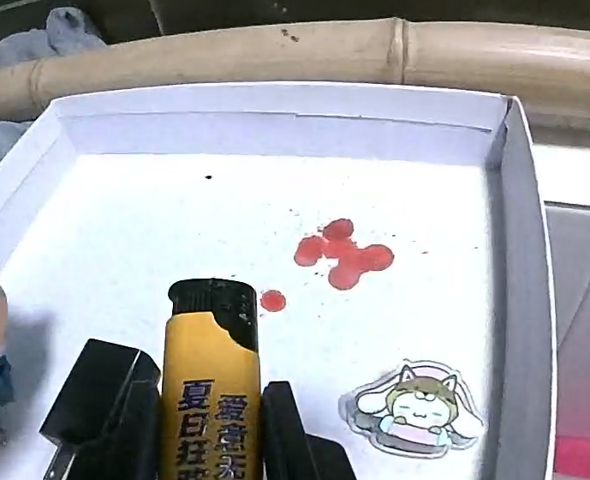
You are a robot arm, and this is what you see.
Taking depth into account, what's the distance between the spot at pixel x=305, y=339 and the spot at pixel x=508, y=357? Measure in cm. A rough figure will do.
=> 8cm
Camera distance of the spot at pixel x=422, y=18? Measure in cm. A rough figure will do.
=> 28cm
Give the depth of the spot at pixel x=265, y=32 relative to the camera. Measure in cm. A rough figure will do.
=> 25cm
What distance is the spot at pixel x=508, y=357 from the camera at? Measure in cm. A rough figure will do.
=> 17cm
Taking the spot at pixel x=289, y=453 as the reference, how far behind it is the spot at pixel x=305, y=339 in depth? Measure in cm. A rough figure will do.
=> 11cm
depth of the spot at pixel x=148, y=463
Measure in cm. A rough figure will do.
=> 9cm
How far would I have to move to get from the spot at pixel x=265, y=32 to the spot at pixel x=148, y=463 in a straight line? Measure in cm. A rough figure will do.
=> 22cm
If you measured straight from the spot at pixel x=398, y=98 to the spot at pixel x=289, y=453 with a ruler, what would you get? Measure in cm. A rough figure will do.
=> 18cm
